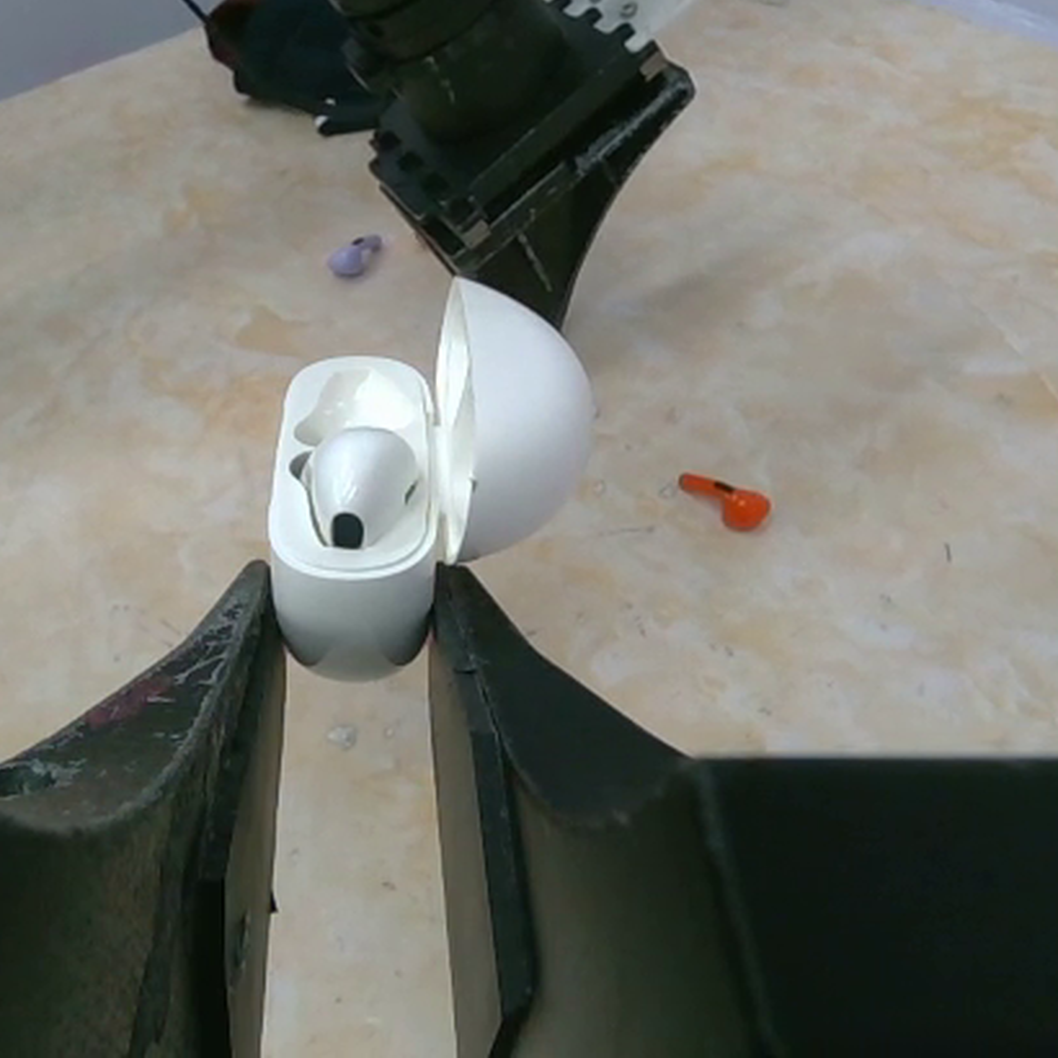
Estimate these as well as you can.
Operator: Right or left? Which way must the white earbud located at <362, 470> be moved for it to appear horizontally centred in the photo?
Robot: right
Operator: The white earbud located at <362, 470> narrower than 1 inch? True or false?
Robot: True
